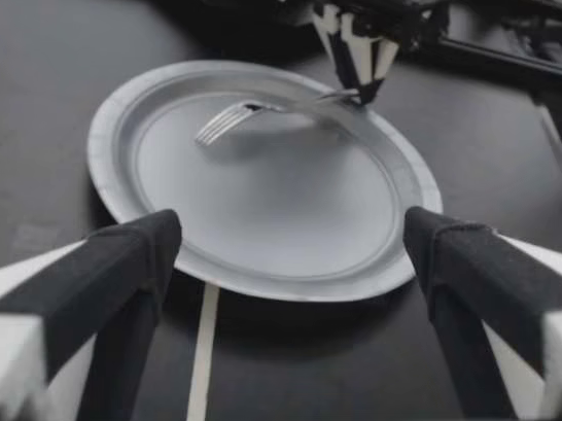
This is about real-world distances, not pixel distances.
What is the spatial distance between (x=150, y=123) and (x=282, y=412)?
0.23 metres

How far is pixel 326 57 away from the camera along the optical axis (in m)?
0.61

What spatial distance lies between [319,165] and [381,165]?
51 mm

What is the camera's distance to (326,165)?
0.50 m

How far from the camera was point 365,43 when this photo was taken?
0.47 meters

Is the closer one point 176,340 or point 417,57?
point 176,340

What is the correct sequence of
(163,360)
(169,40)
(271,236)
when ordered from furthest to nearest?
(169,40)
(271,236)
(163,360)

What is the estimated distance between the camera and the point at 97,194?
0.43 m

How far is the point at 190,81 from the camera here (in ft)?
1.64

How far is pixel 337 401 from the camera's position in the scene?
366 millimetres

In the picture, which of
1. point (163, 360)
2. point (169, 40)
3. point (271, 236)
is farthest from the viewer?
point (169, 40)

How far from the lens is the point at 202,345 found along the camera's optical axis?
370 mm

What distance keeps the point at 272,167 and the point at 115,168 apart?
11.7 cm

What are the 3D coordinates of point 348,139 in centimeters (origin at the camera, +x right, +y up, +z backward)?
(5.4, 5.7, -52.4)

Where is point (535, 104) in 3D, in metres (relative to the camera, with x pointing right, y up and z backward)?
(0.254, 0.106, -0.642)

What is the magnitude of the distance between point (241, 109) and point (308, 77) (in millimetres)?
93

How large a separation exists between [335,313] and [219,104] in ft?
0.65

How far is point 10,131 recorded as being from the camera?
44.6cm

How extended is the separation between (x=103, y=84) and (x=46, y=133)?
0.07 m

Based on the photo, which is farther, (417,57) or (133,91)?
(417,57)

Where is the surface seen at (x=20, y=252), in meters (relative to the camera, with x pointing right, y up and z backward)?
(-0.150, -0.024, -0.384)

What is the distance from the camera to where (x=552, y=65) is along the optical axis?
26.26 inches

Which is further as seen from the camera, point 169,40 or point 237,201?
point 169,40
